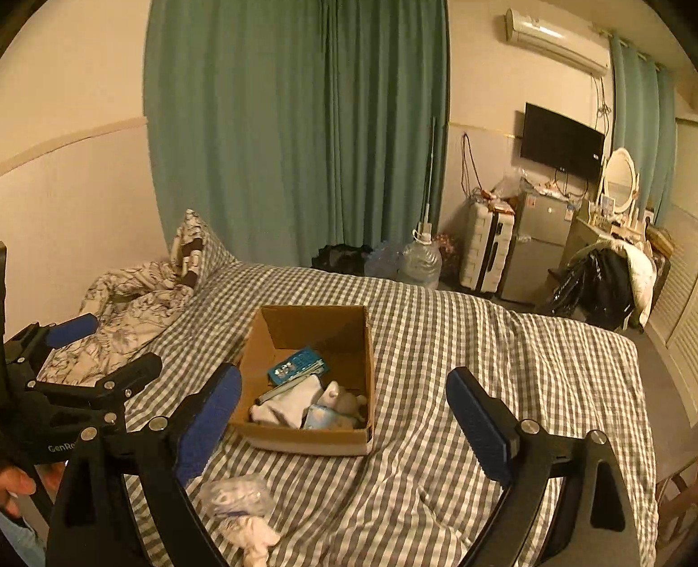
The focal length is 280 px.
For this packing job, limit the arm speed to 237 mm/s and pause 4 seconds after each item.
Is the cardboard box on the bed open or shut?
Open
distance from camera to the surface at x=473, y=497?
0.278 metres
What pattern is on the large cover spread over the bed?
Checkered
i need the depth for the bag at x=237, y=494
0.271 metres
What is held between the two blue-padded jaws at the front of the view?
Nothing
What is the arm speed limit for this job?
237 mm/s
